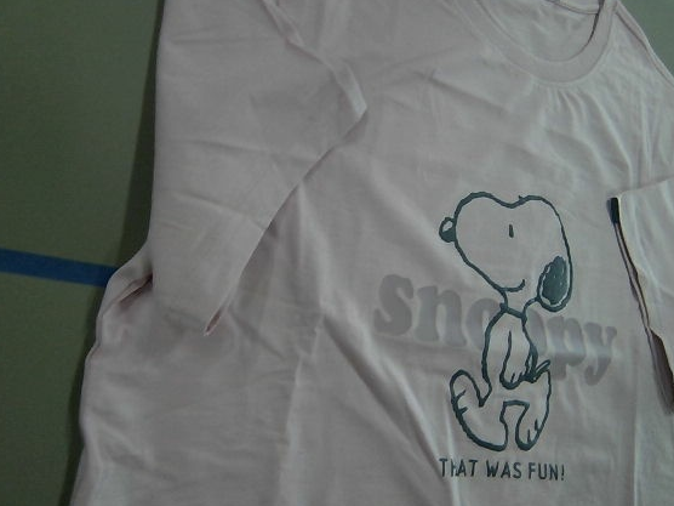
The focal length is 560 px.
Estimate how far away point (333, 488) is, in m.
0.296
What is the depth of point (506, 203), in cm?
38.1
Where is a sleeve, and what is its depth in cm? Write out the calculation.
Position in the image: (252, 104)
Edge pixels: (155, 128), (341, 139)
Size in pixels = sqrt((341 - 155)**2 + (139 - 128)**2) = 186 px
Actual size ~ 10.4 cm
Distance = focal length * actual size / size in pixels = 560 * 10.4 / 186 = 31.3 cm
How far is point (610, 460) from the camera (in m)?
0.400
